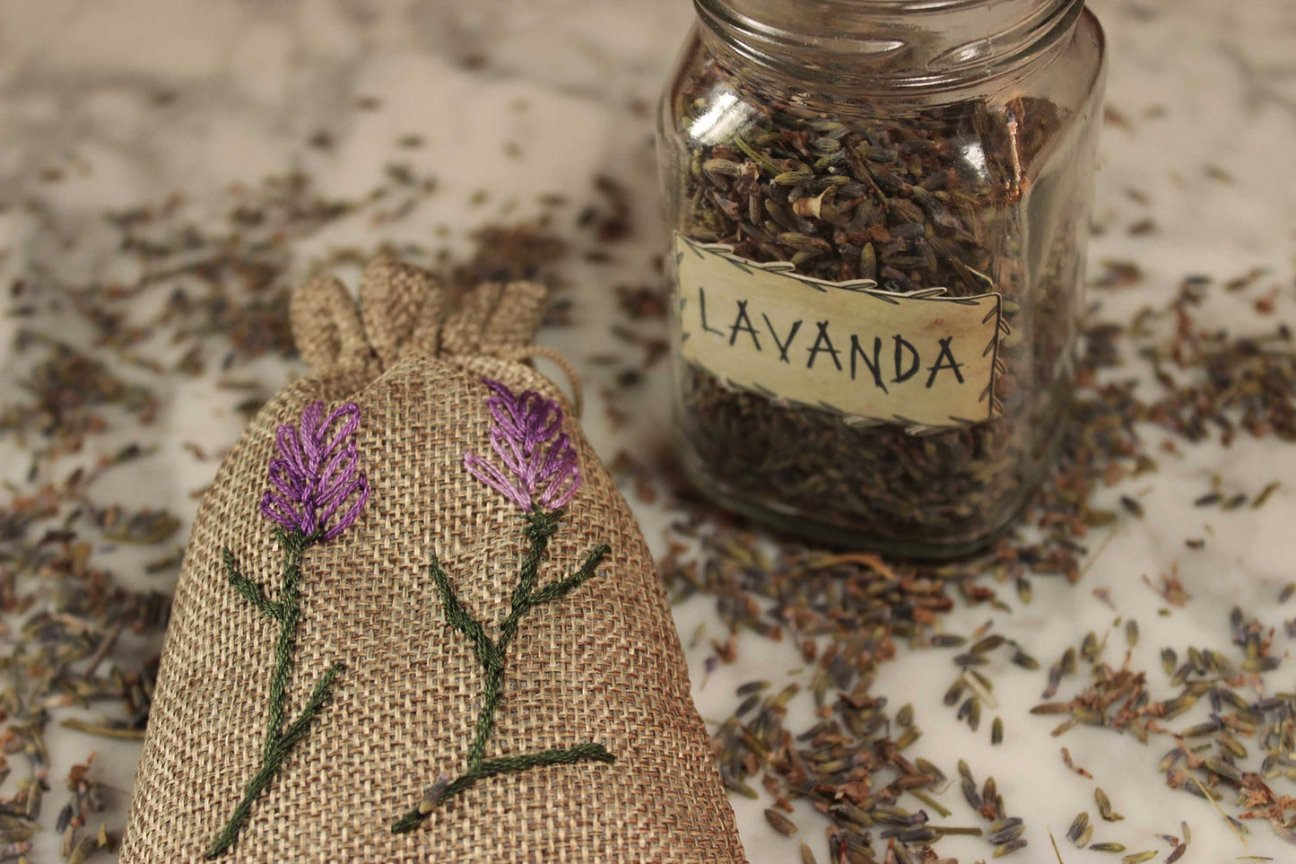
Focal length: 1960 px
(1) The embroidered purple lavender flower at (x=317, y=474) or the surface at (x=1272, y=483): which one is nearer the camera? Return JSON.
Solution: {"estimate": "embroidered purple lavender flower at (x=317, y=474)"}
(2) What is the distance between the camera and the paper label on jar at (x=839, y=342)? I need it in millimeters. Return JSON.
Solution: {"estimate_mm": 305}
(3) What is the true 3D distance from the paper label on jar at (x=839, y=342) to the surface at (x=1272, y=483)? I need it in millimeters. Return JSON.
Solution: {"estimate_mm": 100}
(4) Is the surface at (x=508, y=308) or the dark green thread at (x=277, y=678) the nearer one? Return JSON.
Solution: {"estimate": "dark green thread at (x=277, y=678)"}
